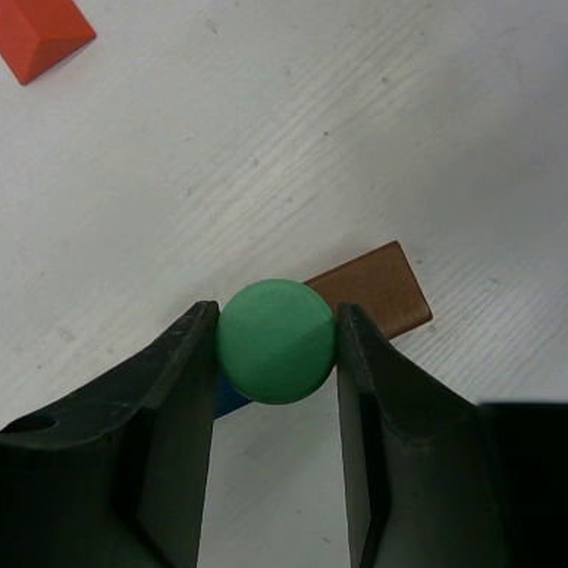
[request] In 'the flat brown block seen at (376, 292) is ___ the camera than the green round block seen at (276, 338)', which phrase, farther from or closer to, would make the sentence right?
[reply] farther from
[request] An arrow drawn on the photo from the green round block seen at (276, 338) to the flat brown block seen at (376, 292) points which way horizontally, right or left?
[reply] right
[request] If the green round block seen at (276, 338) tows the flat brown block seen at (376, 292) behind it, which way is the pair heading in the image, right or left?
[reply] left
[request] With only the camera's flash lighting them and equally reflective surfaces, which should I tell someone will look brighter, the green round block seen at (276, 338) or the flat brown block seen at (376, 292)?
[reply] the green round block
